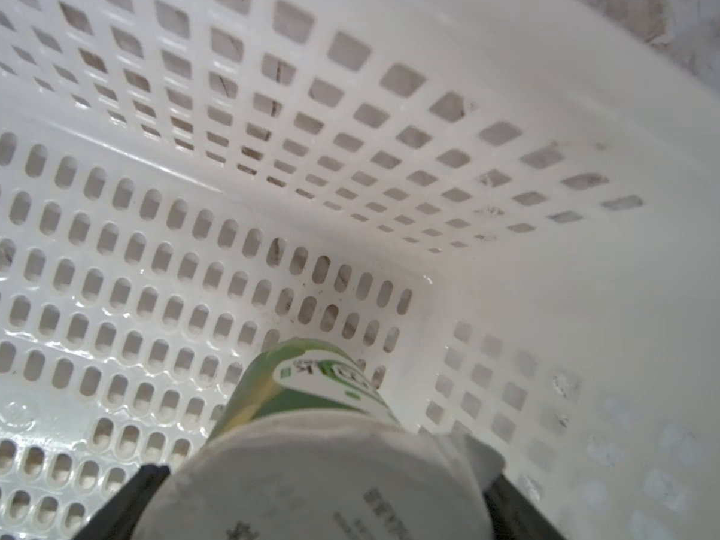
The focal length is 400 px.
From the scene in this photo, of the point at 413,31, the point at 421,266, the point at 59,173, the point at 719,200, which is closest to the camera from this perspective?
the point at 413,31

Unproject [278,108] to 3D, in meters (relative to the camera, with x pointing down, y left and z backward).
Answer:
(-0.035, 0.019, -0.091)

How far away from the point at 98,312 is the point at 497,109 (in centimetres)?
13.7

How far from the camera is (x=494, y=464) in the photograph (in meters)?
0.093

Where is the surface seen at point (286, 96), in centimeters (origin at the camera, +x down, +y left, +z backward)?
(-3.5, 1.6, -8.4)

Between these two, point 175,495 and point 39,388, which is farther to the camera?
point 39,388

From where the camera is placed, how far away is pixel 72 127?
12.1cm

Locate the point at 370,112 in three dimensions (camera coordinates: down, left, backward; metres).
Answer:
(-0.031, -0.002, -0.084)

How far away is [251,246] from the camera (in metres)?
0.148

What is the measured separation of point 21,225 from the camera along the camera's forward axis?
0.122 metres

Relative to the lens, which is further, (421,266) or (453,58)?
(421,266)

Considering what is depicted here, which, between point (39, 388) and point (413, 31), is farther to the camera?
point (39, 388)

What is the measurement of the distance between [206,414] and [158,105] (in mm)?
104

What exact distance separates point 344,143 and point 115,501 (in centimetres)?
8.7

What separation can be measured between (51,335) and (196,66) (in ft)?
0.350

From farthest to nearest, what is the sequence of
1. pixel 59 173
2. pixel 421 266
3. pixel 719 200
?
pixel 421 266 → pixel 59 173 → pixel 719 200

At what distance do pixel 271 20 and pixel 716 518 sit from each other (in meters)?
0.129

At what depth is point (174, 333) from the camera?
0.141 meters

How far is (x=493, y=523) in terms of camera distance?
3.38 inches

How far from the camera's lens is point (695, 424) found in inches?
3.94

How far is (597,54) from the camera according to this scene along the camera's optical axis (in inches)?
2.55

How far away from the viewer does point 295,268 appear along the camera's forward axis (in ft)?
0.499

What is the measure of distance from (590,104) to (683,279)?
0.053m
